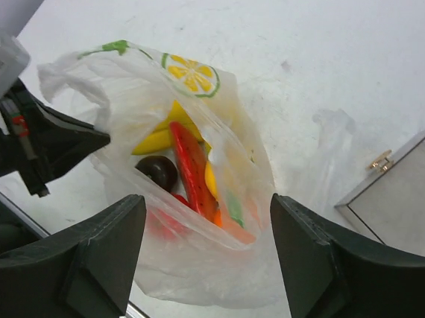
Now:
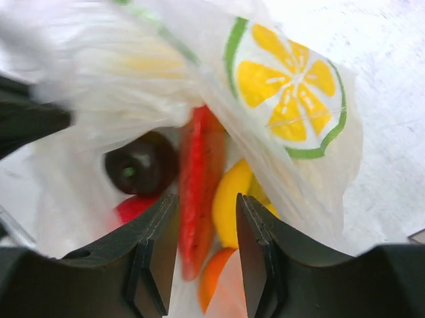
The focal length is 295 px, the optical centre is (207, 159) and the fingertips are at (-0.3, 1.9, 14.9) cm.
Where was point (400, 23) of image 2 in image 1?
[288, 81]
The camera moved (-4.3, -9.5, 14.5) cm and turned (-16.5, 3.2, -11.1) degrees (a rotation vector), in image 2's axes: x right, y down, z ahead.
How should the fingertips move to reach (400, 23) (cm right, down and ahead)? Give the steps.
In image 1: (288, 81)
Lens distortion: small
With the camera's turn undone = (288, 81) rotated by (16.5, -3.2, 11.1) degrees = (303, 1)
Disparity in x = 303 - 400 = -97 px
Pixels from centre = 303 - 207 = 96 px
Depth = (focal length × move right - pixels from centre × move ahead) / disparity = (295 × (-4.3) - 96 × 14.5) / (-97) = (-1268.5 - 1392) / (-97) = -2660.5 / (-97) = 27.4 cm
Right of the camera ≈ 18.1 cm
Down from the camera ≈ -12.9 cm
From the fingertips = (right, down, depth) - fingertips = (18.1, -12.9, 27.4) - (-0.3, 1.9, 14.9) = (18.4, -14.8, 12.5) cm
Would the fingertips close on that exact spot? no
